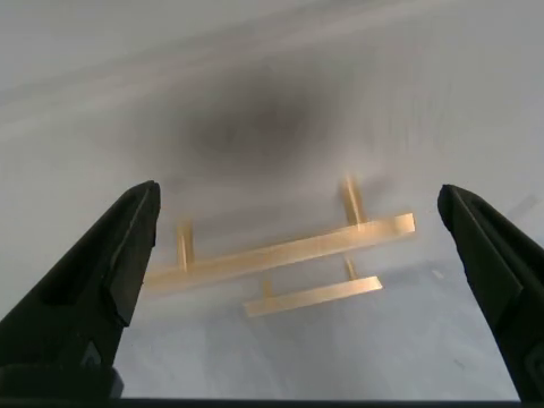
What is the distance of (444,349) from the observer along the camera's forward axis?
57.8 cm

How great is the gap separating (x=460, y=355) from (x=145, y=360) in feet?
1.745

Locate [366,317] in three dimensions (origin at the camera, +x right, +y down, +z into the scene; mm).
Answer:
(157, 189, 613)

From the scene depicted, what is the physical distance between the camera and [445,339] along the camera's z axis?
581 millimetres

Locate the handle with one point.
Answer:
[277,255]

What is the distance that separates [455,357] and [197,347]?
1.392ft

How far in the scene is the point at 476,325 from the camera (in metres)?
0.578

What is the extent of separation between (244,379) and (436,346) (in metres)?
0.318

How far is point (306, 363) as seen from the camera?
2.007 feet

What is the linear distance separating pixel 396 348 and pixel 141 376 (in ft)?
1.457

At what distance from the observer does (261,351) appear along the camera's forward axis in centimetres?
63.1

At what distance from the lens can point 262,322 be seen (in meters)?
0.645

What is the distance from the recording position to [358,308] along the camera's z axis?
0.619m

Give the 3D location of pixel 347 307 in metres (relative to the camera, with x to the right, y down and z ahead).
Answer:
(0.127, 0.175, 0.622)

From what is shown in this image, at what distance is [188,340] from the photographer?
66.2 cm
